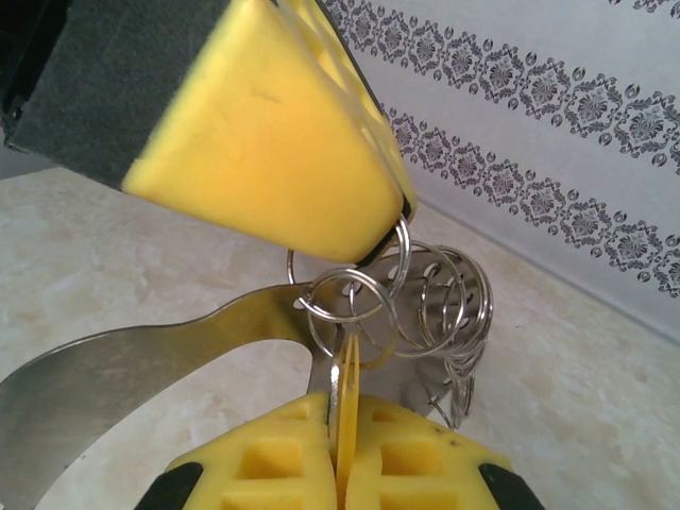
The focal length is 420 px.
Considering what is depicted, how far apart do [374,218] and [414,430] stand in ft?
0.124

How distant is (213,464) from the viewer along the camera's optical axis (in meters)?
0.064

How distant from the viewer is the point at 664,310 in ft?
1.687

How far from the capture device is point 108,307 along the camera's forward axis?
0.416m

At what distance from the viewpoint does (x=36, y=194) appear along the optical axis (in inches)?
21.28

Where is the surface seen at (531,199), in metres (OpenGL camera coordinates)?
(0.265, 0.083, -0.575)

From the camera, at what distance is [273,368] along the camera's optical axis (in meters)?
0.390

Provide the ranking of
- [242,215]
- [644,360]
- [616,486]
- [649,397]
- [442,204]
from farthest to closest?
[442,204] > [644,360] > [649,397] > [616,486] > [242,215]

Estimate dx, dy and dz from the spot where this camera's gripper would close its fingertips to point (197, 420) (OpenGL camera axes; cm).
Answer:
(-11.8, -9.6, -24.7)

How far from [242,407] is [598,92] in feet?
1.676

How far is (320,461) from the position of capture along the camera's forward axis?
65 mm

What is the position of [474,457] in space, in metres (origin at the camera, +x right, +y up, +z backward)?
(0.021, -0.031, -0.065)

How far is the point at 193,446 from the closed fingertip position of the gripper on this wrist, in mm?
280

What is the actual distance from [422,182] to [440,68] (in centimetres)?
17.4

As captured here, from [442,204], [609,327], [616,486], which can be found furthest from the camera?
[442,204]

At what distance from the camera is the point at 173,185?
0.198ft

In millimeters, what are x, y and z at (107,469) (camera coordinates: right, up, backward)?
(-170, -153, -302)

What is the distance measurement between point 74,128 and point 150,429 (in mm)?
325

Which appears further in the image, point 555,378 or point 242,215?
point 555,378

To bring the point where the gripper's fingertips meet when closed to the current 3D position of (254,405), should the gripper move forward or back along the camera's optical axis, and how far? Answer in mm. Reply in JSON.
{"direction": "forward", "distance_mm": 264}

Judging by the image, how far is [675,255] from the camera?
0.485m

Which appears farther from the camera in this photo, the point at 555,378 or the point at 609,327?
the point at 609,327

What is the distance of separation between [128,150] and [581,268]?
61.8 centimetres

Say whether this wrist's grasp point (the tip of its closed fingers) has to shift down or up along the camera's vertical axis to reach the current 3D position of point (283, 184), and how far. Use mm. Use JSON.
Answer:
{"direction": "up", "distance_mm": 46}

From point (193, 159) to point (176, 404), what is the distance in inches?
13.38

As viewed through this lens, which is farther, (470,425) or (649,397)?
(649,397)

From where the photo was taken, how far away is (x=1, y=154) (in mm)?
578
